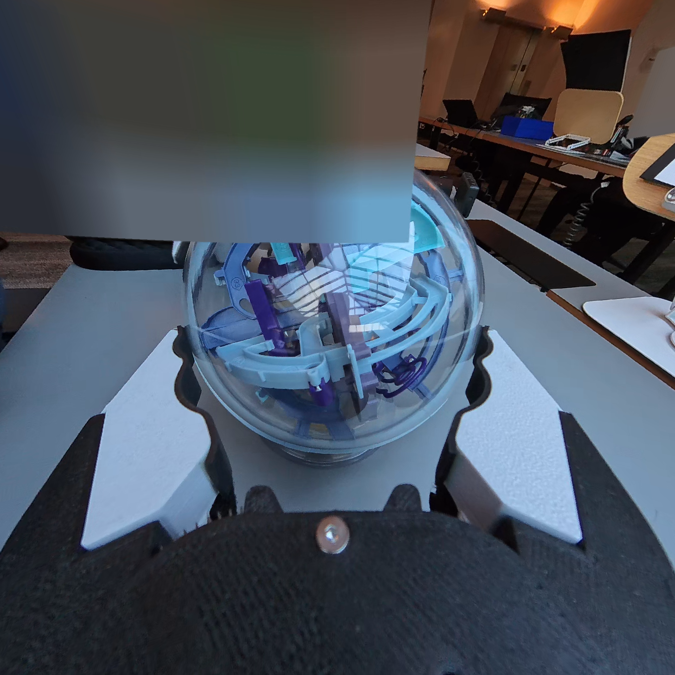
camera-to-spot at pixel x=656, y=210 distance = 28.5cm
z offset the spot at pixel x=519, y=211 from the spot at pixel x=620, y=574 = 311.7cm
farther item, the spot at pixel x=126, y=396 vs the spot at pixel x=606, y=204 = the spot at pixel x=606, y=204
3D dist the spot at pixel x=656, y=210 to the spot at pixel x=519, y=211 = 358.7cm
